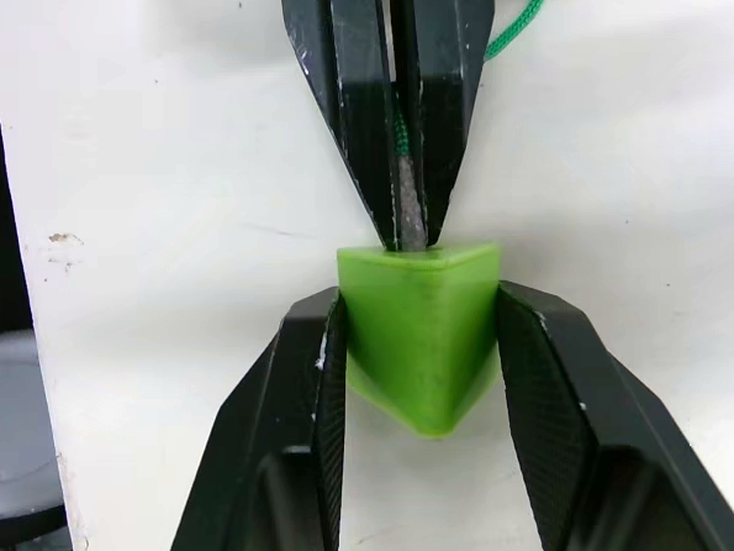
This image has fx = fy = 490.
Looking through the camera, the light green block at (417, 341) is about 3 inches away.
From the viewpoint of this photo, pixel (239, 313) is 4 inches away.
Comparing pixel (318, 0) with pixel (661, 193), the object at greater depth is pixel (661, 193).
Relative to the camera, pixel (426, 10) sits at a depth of 3 inches.
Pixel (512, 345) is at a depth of 3 inches.
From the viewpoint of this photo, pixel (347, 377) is 4 inches away.
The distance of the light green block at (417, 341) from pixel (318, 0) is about 2 inches.
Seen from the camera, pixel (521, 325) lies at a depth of 3 inches.
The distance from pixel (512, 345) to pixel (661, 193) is 2 inches.
